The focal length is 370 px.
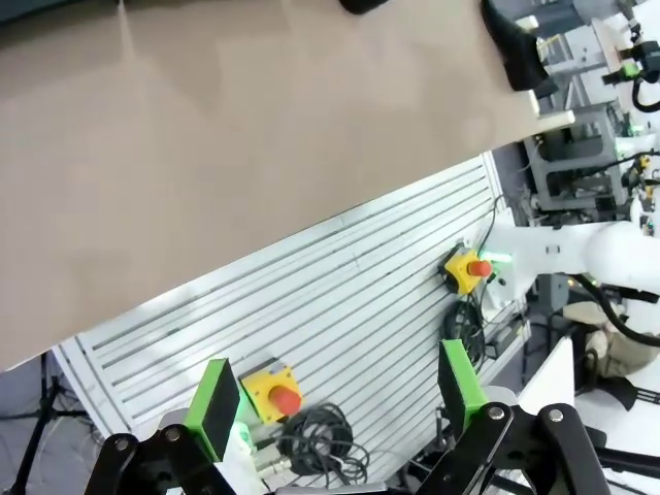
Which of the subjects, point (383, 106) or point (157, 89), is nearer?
point (157, 89)

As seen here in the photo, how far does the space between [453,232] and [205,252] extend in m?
0.605

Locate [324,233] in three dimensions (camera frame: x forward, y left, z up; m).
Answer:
(0.657, 0.014, 0.036)

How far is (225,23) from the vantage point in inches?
16.21

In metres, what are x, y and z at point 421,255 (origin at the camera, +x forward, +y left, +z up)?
(0.786, -0.189, -0.003)

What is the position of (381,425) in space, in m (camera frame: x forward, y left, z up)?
(0.739, -0.103, -0.365)

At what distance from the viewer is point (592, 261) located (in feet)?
2.068

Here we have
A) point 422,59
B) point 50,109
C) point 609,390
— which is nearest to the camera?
point 50,109

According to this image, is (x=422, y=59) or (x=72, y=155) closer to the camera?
(x=72, y=155)

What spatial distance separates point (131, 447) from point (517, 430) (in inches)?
4.39

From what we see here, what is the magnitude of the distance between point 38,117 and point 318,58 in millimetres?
378

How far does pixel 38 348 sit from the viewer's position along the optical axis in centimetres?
30.5

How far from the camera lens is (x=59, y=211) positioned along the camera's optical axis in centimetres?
32.0

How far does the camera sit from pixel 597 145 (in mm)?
2112

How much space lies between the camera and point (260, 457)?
535mm

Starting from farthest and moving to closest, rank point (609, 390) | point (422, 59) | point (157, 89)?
point (609, 390)
point (422, 59)
point (157, 89)

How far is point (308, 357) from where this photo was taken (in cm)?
64.4

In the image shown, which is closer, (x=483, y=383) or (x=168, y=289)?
(x=168, y=289)

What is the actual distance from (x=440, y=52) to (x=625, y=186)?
2.092m

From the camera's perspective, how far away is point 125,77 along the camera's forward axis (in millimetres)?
351

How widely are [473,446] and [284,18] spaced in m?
0.545

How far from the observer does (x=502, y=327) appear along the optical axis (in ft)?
3.072

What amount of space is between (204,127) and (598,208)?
8.683ft
